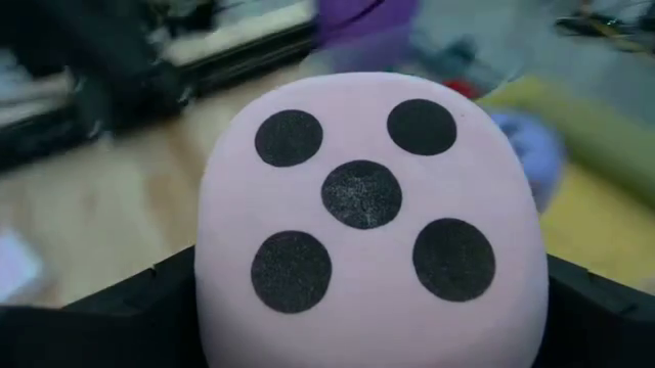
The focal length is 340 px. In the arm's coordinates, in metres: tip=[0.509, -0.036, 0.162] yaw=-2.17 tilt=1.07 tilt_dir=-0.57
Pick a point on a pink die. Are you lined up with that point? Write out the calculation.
Pink die: pixel (372, 255)
Spot straight below the gripper: (360, 241)
Error right in the picture ≈ 0.000 m
Error up in the picture ≈ -0.025 m
Picture right, in the arm's axes = (cos(yaw), sin(yaw)) = (cos(-2.17), sin(-2.17)) = (-0.564, -0.826)
Picture up, in the arm's axes = (-sin(yaw), cos(yaw)) = (0.826, -0.564)
Move = error right * picture right + error up * picture up = 0.000 * (-0.564, -0.826) + (-0.025) * (0.826, -0.564) = (-0.021, 0.014) m
New position = tip + move = (0.509, -0.036) + (-0.021, 0.014) = (0.488, -0.022) m
Distance to move = sqrt((-0.021)^2 + 0.014^2) = 0.025 m
Lined up (within 0.02 m)? 0.025 >= 0.02, so no
